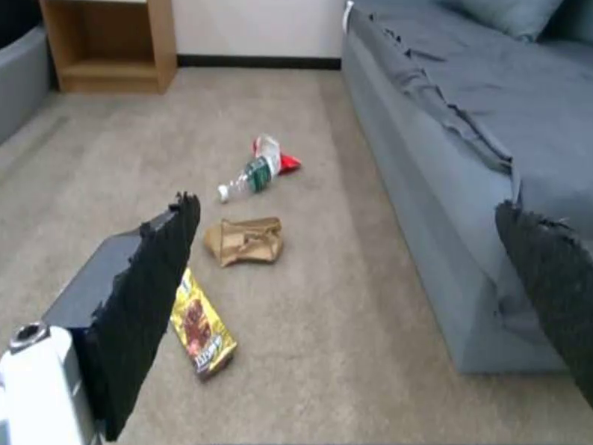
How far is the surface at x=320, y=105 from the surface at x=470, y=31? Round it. Approx. 0.63 m.
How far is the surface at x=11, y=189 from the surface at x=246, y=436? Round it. Approx. 0.89 m.
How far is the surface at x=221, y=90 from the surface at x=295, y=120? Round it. Approx. 0.41 m.
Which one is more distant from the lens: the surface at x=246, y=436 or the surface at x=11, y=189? The surface at x=11, y=189.
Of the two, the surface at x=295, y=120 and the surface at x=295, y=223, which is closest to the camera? The surface at x=295, y=223.
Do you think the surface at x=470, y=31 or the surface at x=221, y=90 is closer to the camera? The surface at x=470, y=31.
